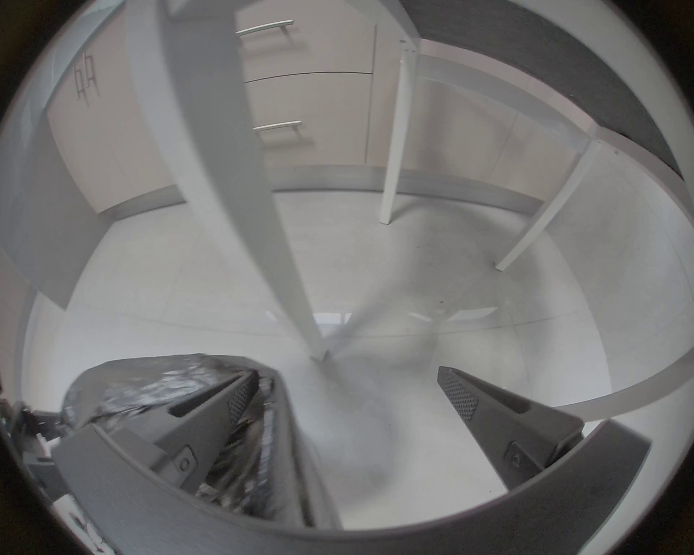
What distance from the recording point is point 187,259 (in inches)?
15.99

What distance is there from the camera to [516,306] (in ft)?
1.139

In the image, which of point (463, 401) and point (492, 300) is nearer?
point (463, 401)

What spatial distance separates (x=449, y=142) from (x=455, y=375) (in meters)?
0.511

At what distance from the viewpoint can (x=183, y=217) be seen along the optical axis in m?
0.507

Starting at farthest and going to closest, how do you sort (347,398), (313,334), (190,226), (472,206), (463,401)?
(472,206)
(190,226)
(347,398)
(313,334)
(463,401)

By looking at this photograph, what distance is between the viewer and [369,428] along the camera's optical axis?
0.238 meters

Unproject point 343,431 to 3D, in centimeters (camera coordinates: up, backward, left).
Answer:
(-23.4, -23.6, 0.4)

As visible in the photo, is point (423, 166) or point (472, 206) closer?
point (423, 166)

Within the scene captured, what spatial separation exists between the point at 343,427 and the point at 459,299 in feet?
1.072

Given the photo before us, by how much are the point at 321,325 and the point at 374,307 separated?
103 mm

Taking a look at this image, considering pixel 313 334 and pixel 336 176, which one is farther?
pixel 336 176

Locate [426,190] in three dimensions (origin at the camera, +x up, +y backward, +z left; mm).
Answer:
(283, -545, -262)

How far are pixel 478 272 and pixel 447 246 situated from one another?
0.103 metres

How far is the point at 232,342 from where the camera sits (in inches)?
11.91

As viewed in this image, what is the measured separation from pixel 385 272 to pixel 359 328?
13.6 centimetres

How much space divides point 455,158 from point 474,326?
41.2 cm

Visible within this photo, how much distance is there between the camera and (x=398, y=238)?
0.446 meters

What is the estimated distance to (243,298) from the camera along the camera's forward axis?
351mm

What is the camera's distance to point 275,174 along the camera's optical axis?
0.513 m

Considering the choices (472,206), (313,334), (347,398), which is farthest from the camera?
(472,206)

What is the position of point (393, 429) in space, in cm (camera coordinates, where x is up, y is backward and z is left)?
(-23.5, -23.6, -7.5)

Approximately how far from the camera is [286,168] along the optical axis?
49.3 centimetres
